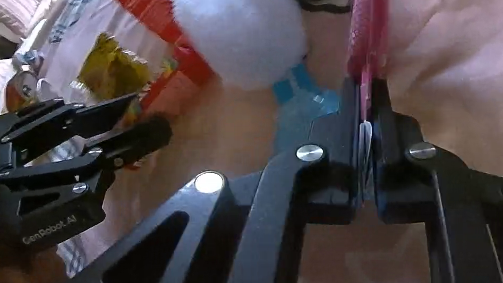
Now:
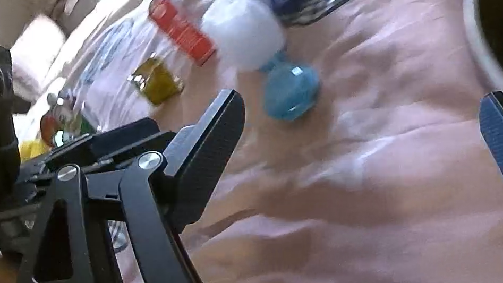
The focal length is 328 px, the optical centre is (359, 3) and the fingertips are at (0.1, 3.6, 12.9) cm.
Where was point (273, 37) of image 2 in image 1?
[287, 33]
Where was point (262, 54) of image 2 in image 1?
[268, 62]
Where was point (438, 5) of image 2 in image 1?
out of view
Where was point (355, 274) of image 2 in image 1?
out of view
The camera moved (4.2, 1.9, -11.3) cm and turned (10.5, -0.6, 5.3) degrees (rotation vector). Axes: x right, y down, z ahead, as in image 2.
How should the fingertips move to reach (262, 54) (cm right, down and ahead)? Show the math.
Same point in image 1: (268, 62)
Lens distortion: small
Corrected for the turn = (268, 62) rotated by (-10.5, 0.6, -5.3) degrees = (276, 135)
Disparity in y = 135 − 54 = 81 px
Pixels from centre = 135 − 3 = 132 px
Depth = (focal length × move down − pixels from centre × move ahead) / disparity = (328 × 1.9 − 132 × (-11.3)) / 81 = (623.2 − (-1491.6)) / 81 = 2114.8 / 81 = 26.1 cm
Right of the camera ≈ -8.0 cm
Down from the camera ≈ 4.2 cm
From the fingertips = (right, down, depth) − fingertips = (-8.0, 4.2, 26.1) − (0.1, 3.6, 12.9) = (-8.1, 0.6, 13.2) cm
Between the fingers? no
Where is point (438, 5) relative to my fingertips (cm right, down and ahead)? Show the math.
Same point in image 1: out of view, so can't triangulate
Depth by eye ≈ 21.6 cm
Right of the camera ≈ 5.4 cm
Down from the camera ≈ 0.1 cm
From the fingertips = (right, down, depth) − fingertips = (5.4, 0.1, 21.6) − (0.1, 3.6, 12.9) = (5.3, -3.5, 8.7) cm
Between the fingers? no
